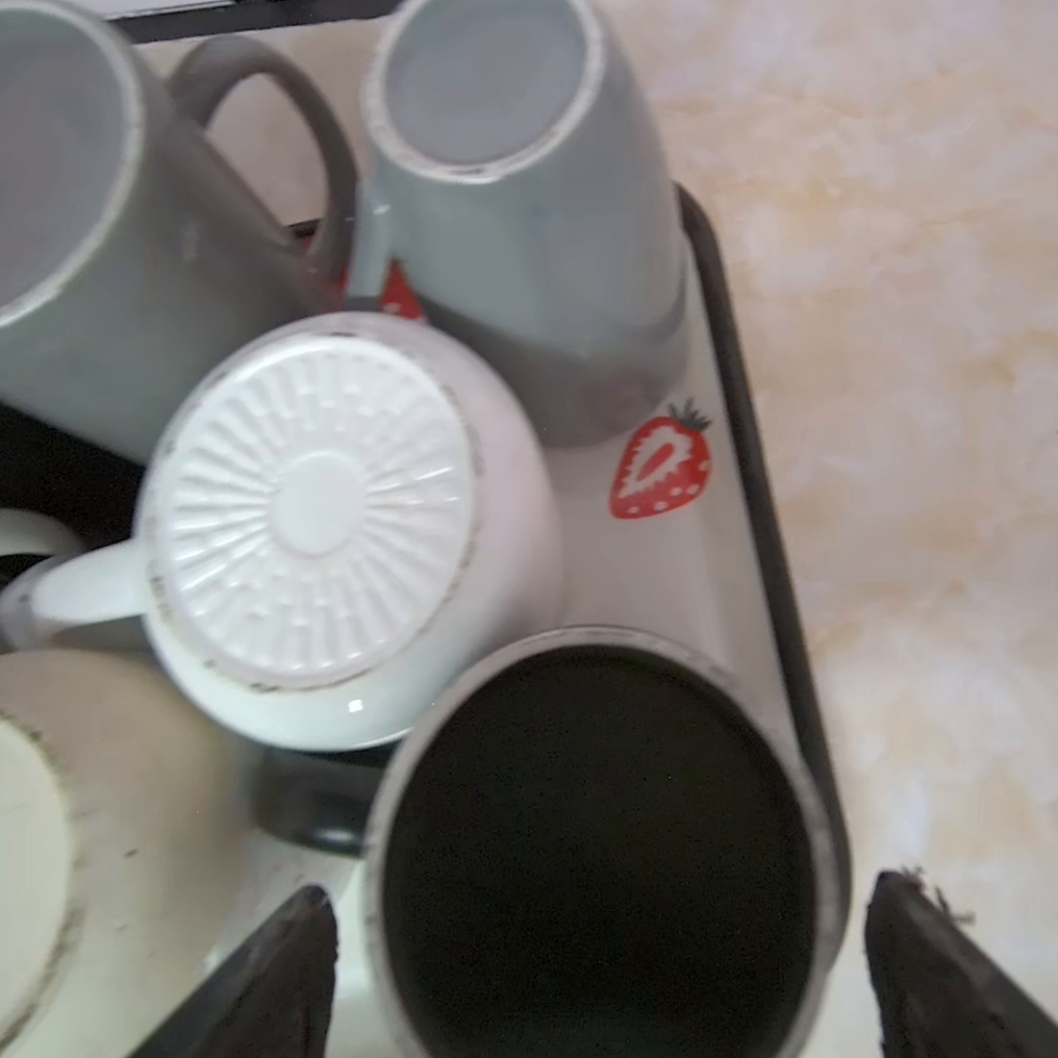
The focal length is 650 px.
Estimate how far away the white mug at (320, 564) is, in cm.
12.9
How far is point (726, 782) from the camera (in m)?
0.11
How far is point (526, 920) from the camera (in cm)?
10.9
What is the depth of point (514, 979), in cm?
10.7
